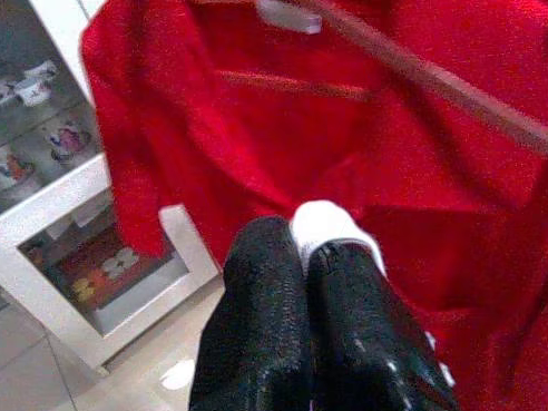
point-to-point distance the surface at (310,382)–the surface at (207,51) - 26.9 cm
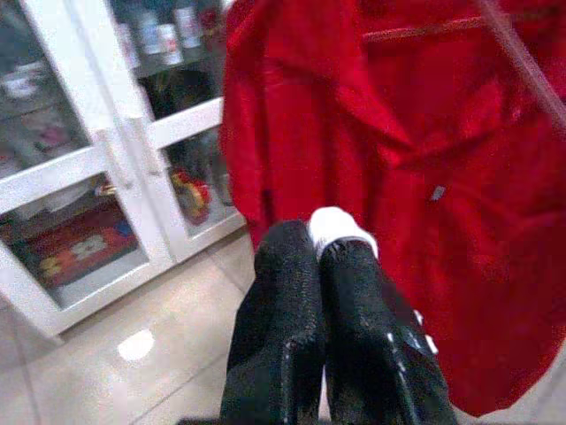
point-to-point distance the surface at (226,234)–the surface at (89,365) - 50.6 cm
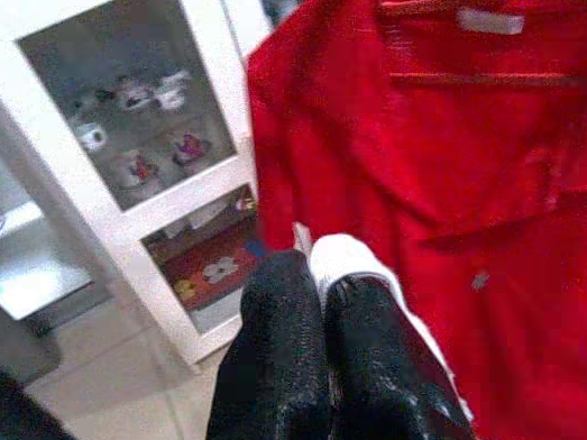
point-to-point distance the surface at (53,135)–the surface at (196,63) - 26.8 cm
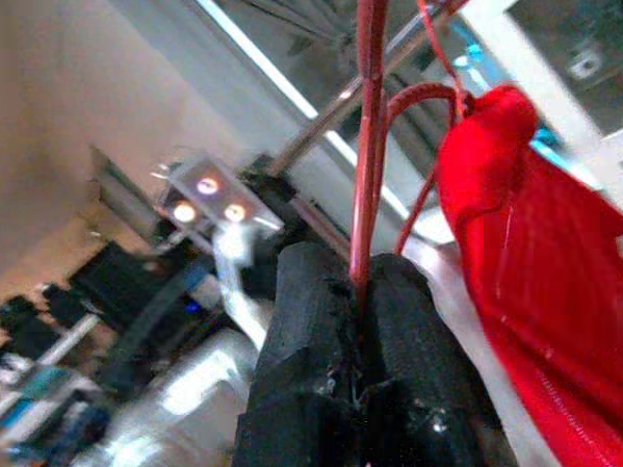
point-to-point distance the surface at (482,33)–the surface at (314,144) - 50.6 cm
